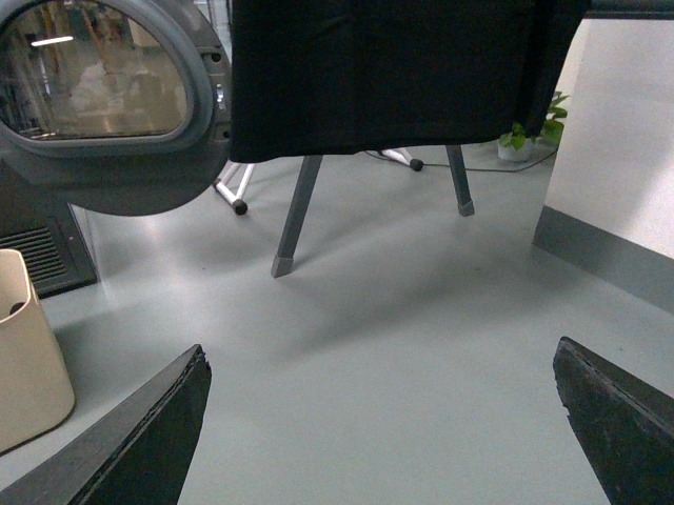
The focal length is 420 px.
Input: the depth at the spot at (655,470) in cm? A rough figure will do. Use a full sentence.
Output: The distance from the camera to the spot at (655,470) is 7 cm.
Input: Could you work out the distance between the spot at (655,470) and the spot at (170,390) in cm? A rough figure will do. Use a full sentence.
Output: The straight-line distance between the spot at (655,470) and the spot at (170,390) is 9 cm.
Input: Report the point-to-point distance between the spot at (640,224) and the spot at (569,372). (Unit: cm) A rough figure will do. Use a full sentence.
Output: In the real scene, the spot at (640,224) and the spot at (569,372) are separated by 108 cm, point to point.
